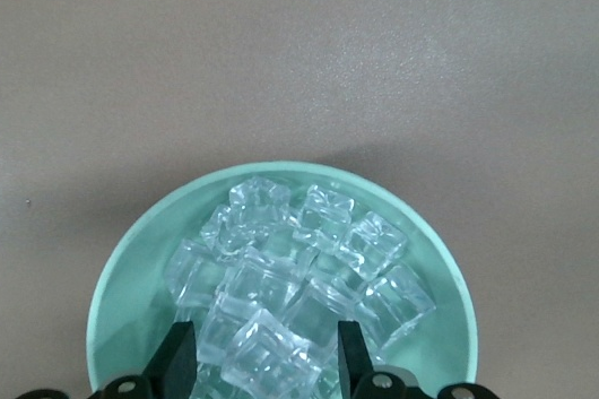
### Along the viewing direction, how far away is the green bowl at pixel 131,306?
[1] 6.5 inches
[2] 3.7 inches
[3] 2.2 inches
1

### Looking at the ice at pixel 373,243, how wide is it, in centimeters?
2.0 centimeters

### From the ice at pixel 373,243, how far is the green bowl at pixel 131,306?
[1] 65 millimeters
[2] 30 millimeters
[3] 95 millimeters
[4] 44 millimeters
3

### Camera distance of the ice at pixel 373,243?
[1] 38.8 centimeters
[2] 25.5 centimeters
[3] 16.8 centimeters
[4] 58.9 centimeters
3

